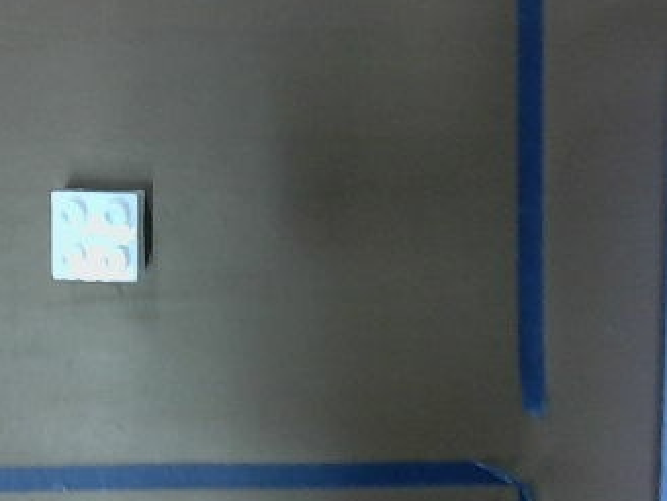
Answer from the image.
The estimated depth of point (x=549, y=131) from the camera is 37 cm.
Point (x=549, y=131) and point (x=314, y=99) sit about 9 cm from each other.
Relative to the camera, point (x=447, y=156) sits at a depth of 37 cm.
Taking depth into account, point (x=359, y=487) and point (x=559, y=135) are 16 cm apart.
The estimated distance from point (x=447, y=156) to point (x=312, y=283) is 7 cm.
The distance from the camera to point (x=314, y=99) is 36 cm.
